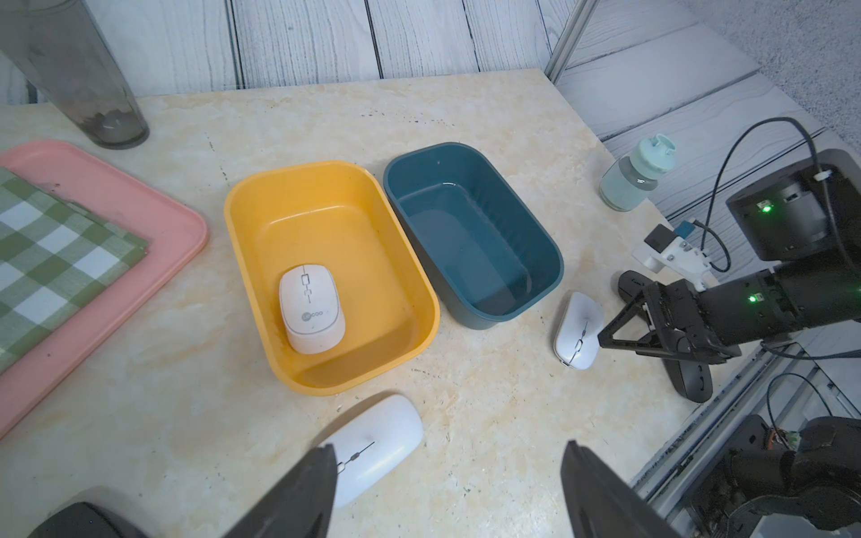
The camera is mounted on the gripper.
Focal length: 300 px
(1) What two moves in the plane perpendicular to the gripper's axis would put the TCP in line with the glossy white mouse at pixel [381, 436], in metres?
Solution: 0.055 metres left, then 0.162 metres down
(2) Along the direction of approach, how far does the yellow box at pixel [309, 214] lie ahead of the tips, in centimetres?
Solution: roughly 31.8 centimetres
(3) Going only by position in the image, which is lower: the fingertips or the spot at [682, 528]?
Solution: the spot at [682, 528]
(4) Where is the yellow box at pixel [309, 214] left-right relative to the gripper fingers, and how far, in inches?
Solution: 6.5 inches left
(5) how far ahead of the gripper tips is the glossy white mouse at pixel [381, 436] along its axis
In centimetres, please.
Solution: roughly 13.1 centimetres
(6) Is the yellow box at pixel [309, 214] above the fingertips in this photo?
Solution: yes
